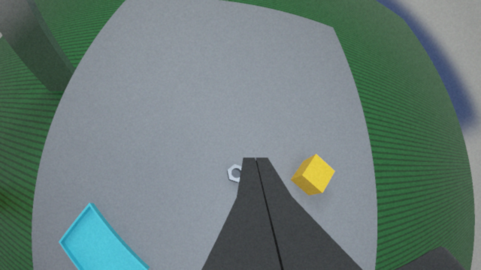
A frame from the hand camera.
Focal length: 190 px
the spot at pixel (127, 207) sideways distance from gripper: left: 192 mm
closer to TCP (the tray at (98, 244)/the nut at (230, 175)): the nut
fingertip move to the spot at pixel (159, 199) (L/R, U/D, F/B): left: 136 mm, down: 125 mm, forward: 130 mm
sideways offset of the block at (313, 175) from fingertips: right: 106 mm
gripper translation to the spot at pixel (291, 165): right: 85 mm, down: 94 mm, forward: 198 mm
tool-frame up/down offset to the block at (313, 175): down: 90 mm
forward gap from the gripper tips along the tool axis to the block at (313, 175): 147 mm
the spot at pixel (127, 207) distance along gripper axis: 111 mm
